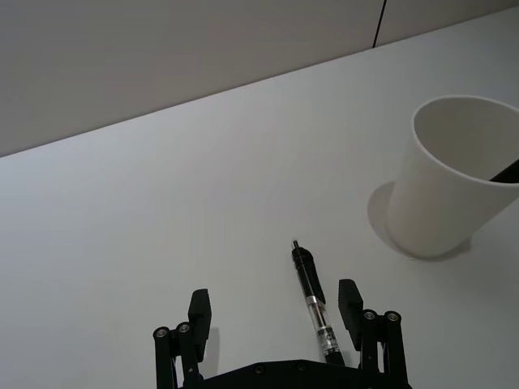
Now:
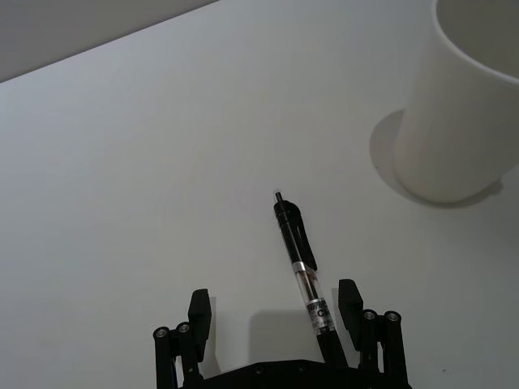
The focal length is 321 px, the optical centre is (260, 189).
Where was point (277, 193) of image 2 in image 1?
[294, 241]
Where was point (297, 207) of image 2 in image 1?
[310, 253]
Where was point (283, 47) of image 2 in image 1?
[298, 124]
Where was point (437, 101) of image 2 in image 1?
[417, 181]
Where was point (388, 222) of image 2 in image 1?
[382, 270]
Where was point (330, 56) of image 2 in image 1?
[336, 134]
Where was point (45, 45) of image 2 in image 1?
[107, 111]
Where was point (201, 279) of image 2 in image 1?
[231, 309]
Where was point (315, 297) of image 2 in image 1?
[324, 324]
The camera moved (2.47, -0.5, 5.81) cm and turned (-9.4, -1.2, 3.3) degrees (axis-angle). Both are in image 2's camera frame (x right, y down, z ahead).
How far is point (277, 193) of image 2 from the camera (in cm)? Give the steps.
In image 1: (294, 241)
Lens distortion: small
Without the rotation = (294, 241) rotated by (9.4, 1.2, -3.3) degrees = (302, 186)
Shift in x = 302 - 277 = 25 px
Pixels from centre = 302 - 260 = 42 px
Depth = (focal length * move right - pixels from centre * move ahead) / shift = (321 * 2.47 - 42 * 5.81) / 25 = (792.87 - 244.02) / 25 = 548.85 / 25 = 22.0 cm
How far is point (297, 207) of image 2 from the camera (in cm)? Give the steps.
In image 1: (310, 253)
Lens distortion: small
Without the rotation = (310, 253) rotated by (9.4, 1.2, -3.3) degrees = (318, 197)
Shift in x = 318 - 297 = 21 px
Pixels from centre = 318 - 260 = 58 px
Depth = (focal length * move right - pixels from centre * move ahead) / shift = (321 * 2.47 - 58 * 5.81) / 21 = (792.87 - 336.98) / 21 = 455.89 / 21 = 21.7 cm
